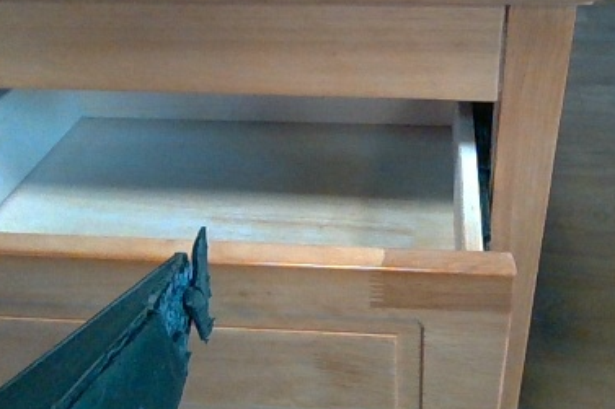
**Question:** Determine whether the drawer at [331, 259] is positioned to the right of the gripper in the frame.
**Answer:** Nope

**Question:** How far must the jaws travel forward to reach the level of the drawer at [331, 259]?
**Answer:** 5.2 inches

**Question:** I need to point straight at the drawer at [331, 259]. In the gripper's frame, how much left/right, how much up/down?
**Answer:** Left by 1.4 inches, down by 4.6 inches

